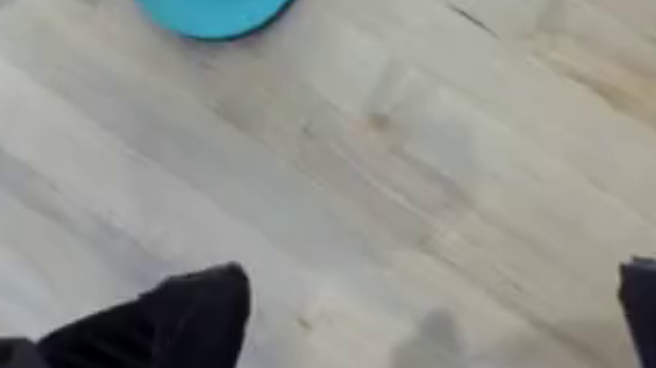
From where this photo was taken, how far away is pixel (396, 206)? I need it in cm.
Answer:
Approximately 49.1 centimetres.
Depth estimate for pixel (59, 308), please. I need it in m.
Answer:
Approximately 0.523 metres.
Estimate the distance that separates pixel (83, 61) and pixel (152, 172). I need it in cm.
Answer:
Approximately 8.6 centimetres.
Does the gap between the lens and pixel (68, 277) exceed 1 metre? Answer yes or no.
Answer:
No.
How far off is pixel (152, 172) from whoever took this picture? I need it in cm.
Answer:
Approximately 52.3 centimetres.
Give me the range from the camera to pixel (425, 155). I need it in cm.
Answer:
Approximately 49.2 centimetres.
